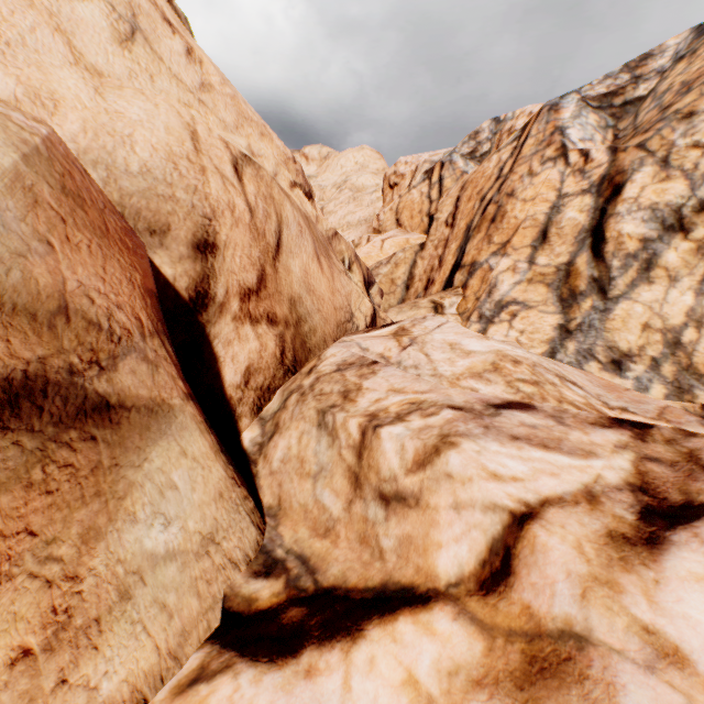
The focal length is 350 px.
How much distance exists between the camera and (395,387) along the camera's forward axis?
14.2ft

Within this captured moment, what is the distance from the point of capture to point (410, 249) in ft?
76.2

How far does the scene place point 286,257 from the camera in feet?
21.8

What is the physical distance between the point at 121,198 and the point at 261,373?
119 inches

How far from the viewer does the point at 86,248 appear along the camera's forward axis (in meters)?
2.97

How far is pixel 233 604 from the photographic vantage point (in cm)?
309

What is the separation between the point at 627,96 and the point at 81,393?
63.9 feet

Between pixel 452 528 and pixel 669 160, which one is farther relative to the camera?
pixel 669 160

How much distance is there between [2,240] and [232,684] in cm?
352

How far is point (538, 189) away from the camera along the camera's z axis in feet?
42.9

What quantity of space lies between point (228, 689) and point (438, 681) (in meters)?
1.47

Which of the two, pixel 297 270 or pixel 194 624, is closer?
pixel 194 624

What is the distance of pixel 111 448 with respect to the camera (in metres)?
3.07

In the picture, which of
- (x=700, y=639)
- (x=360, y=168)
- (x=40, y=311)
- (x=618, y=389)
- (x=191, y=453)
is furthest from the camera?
(x=360, y=168)

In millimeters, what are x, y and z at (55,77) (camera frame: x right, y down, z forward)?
(-3803, -3521, 4516)

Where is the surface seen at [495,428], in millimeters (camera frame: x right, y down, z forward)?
(1317, 702, 3230)

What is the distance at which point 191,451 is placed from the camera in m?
3.62

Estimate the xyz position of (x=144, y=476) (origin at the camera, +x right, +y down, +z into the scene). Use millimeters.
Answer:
(-1910, 1150, 3242)

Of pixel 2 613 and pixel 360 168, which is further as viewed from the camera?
pixel 360 168

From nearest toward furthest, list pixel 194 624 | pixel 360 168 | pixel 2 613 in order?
pixel 2 613
pixel 194 624
pixel 360 168

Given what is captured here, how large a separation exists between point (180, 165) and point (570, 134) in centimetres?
1433

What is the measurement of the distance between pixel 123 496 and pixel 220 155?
208 inches

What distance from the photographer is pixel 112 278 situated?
317 centimetres
